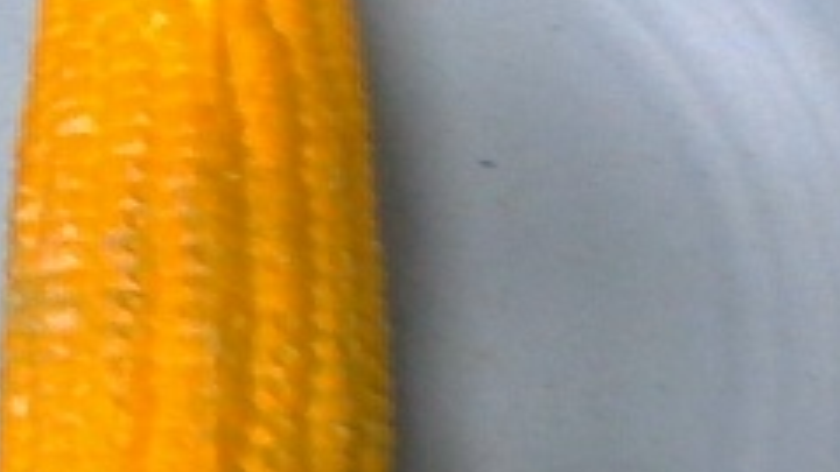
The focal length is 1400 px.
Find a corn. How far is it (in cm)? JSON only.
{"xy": [194, 414], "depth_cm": 16.0}
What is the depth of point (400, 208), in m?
0.215
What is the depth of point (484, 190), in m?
0.217
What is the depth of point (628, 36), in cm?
22.3
